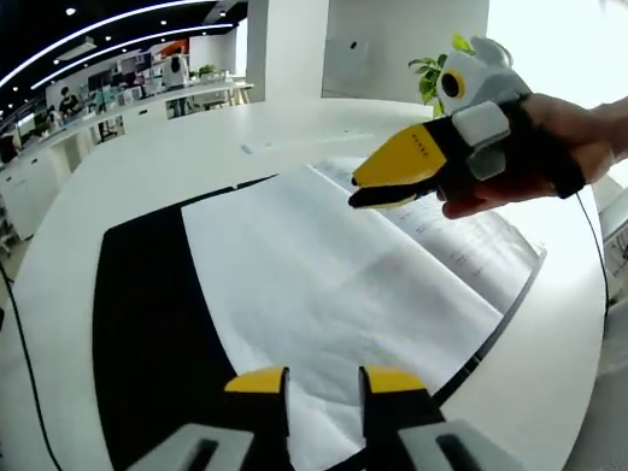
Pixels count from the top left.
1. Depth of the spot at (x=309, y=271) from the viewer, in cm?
approximately 20.1cm
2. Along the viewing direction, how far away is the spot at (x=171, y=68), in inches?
approximately 121.9in
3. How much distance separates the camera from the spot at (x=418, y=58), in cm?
approximately 208.2cm
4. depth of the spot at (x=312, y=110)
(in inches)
approximately 30.7in
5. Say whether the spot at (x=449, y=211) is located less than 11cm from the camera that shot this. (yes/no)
no
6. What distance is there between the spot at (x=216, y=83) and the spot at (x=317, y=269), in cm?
approximately 315.8cm
